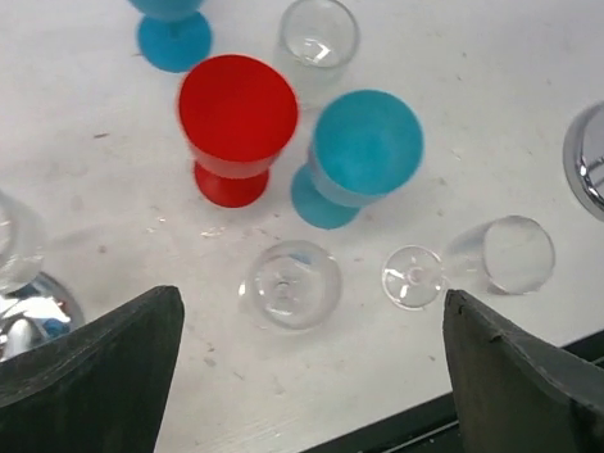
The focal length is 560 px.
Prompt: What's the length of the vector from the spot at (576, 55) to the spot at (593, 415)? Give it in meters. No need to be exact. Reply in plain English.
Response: Around 0.68 m, point to point.

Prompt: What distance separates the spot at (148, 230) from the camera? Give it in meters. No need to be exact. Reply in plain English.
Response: That's 0.54 m.

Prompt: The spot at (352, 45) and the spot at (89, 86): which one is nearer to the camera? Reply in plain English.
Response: I'd say the spot at (352, 45).

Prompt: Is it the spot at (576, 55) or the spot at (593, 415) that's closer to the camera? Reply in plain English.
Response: Pretty sure it's the spot at (593, 415).

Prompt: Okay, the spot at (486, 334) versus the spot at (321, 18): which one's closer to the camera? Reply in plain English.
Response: It's the spot at (486, 334).

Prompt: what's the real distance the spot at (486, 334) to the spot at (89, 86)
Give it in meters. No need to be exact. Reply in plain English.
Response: Best guess: 0.53 m.

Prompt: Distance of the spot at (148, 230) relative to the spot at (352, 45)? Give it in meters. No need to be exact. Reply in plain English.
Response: Roughly 0.25 m in a straight line.

